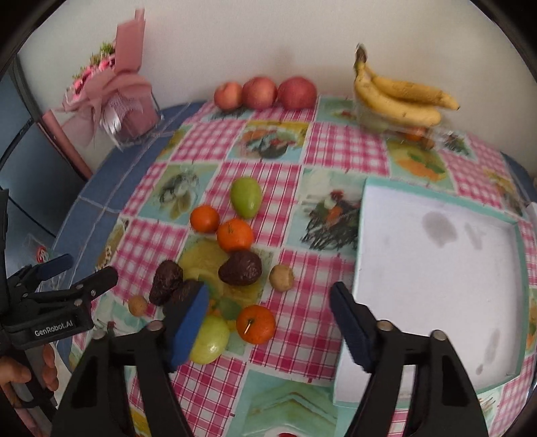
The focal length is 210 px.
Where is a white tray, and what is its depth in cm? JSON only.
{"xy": [436, 269], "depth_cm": 16.9}
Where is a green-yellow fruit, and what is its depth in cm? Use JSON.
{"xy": [210, 340], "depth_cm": 15.4}
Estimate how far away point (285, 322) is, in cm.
18.3
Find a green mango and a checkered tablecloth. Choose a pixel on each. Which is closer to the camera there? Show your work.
Green mango: at (246, 197), depth ≈ 22.7 cm
Checkered tablecloth: at (346, 148), depth ≈ 27.4 cm
Depths: 22.7 < 27.4
Closer: green mango
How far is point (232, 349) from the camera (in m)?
0.176
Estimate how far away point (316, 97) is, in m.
0.343
